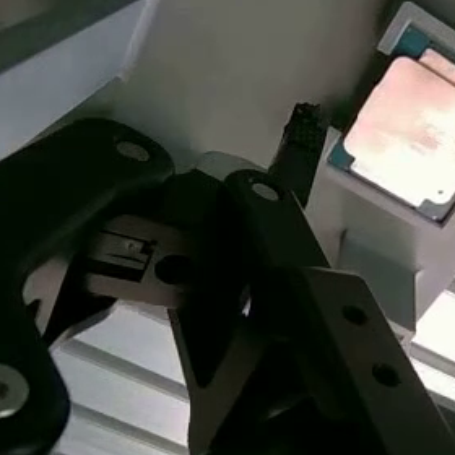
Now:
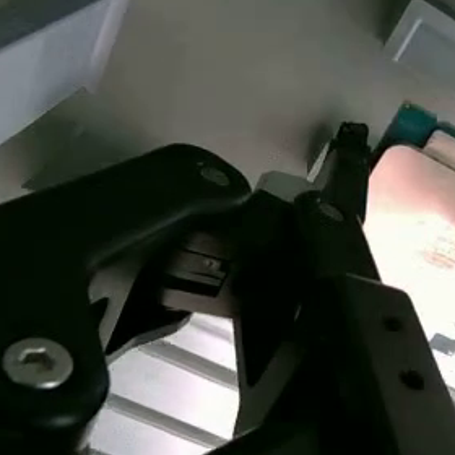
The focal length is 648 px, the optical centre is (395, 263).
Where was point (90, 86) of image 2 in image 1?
[124, 76]
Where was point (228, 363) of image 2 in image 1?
hidden
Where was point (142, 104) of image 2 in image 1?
[169, 92]
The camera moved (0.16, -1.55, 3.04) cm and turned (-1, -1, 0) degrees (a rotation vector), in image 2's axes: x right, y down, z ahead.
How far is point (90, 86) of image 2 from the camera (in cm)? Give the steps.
Match in image 1: (124, 76)
Lens distortion: small
With the camera's turn undone = (124, 76) rotated by (1, 1, 0) degrees = (136, 65)
Shift in x = 136 - 90 = 46 px
Pixels from centre = 136 - 395 = -259 px
Depth = (focal length * move right - pixels from centre * move ahead) / shift = (648 * 0.16 - (-259) * 3.04) / 46 = (103.68 - (-787.36)) / 46 = 891.04 / 46 = 19.4 cm
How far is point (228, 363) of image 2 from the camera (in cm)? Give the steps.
Match in image 1: hidden, so can't triangulate
Depth by eye: about 26.2 cm
